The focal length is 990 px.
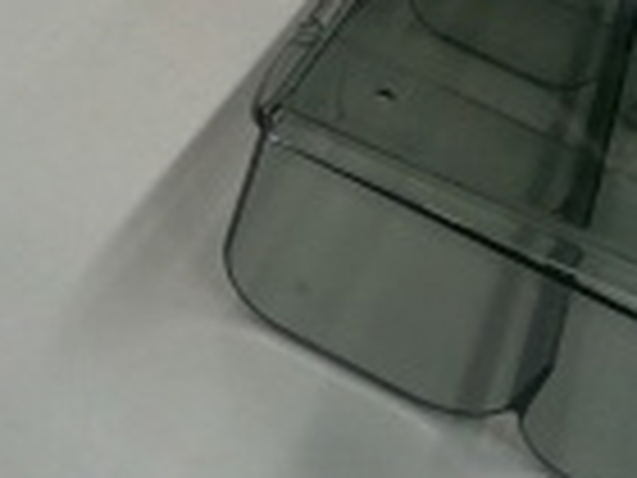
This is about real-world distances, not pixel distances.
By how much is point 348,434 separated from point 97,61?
108mm

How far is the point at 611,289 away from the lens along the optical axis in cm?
15.9

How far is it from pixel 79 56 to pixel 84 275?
0.066m

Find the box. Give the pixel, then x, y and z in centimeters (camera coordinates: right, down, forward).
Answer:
(593, 184), at (6.0, -1.2, 22.0)

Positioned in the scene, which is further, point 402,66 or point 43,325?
point 402,66

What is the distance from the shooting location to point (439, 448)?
7.37 inches

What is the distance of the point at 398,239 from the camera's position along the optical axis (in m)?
0.167

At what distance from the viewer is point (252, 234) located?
0.179 meters

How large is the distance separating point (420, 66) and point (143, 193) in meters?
0.094

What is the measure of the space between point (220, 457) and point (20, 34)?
116 millimetres

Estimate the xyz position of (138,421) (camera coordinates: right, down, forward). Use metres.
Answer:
(-0.031, 0.031, 0.173)

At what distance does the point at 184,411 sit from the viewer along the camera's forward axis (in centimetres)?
17.6

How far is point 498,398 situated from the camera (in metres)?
0.184

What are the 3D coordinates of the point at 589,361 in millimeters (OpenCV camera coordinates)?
(44, 20, 169)

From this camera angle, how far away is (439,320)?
0.577ft

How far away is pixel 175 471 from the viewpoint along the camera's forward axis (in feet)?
0.552

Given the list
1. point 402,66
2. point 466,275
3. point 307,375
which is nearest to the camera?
point 466,275

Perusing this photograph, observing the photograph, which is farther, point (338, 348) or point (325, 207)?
point (338, 348)
